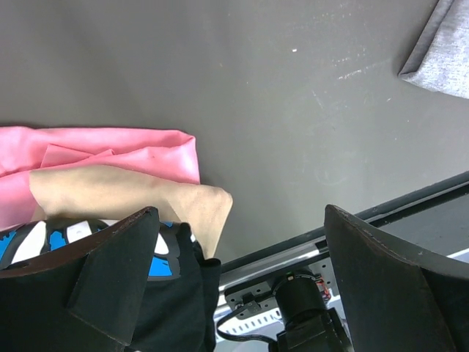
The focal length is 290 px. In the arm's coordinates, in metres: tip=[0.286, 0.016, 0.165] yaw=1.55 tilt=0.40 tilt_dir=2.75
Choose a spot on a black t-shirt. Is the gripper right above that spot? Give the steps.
Black t-shirt: pixel (174, 323)
Where the gripper would land: (218, 122)
Error right in the picture ~ -0.061 m
Error up in the picture ~ -0.187 m
Picture right, in the arm's axes = (cos(yaw), sin(yaw)) = (cos(1.55), sin(1.55)) = (0.021, 1.000)
Picture up, in the arm's axes = (-sin(yaw), cos(yaw)) = (-1.000, 0.021)
Move = error right * picture right + error up * picture up = -0.061 * (0.021, 1.000) + (-0.187) * (-1.000, 0.021) = (0.186, -0.065) m
Goal = tip + move = (0.286, 0.016) + (0.186, -0.065) = (0.472, -0.049) m
Distance to move = sqrt(0.186**2 + (-0.065)**2) = 0.197 m
Lined up (within 0.02 m)? 0.197 >= 0.02, so no
